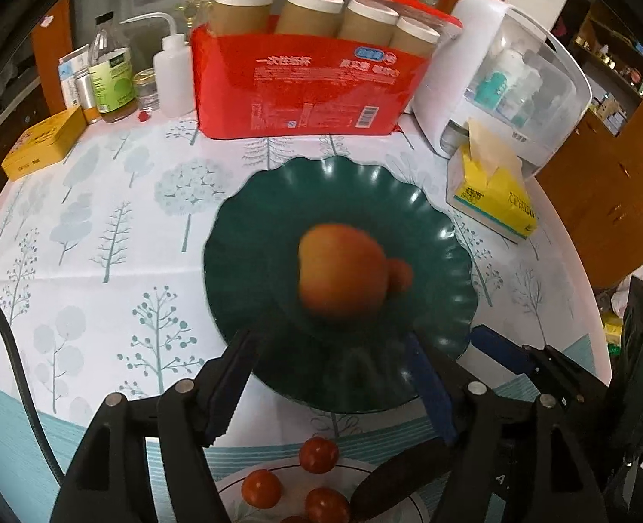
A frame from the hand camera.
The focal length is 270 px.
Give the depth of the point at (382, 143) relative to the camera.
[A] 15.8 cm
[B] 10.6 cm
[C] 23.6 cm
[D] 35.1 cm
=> D
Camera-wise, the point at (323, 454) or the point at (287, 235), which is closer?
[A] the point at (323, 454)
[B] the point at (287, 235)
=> A
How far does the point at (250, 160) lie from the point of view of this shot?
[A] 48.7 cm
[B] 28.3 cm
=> B
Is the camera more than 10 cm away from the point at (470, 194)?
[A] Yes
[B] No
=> A
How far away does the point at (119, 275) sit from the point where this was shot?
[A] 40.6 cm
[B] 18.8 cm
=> B
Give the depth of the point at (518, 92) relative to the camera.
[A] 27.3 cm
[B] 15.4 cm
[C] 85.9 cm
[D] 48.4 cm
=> A
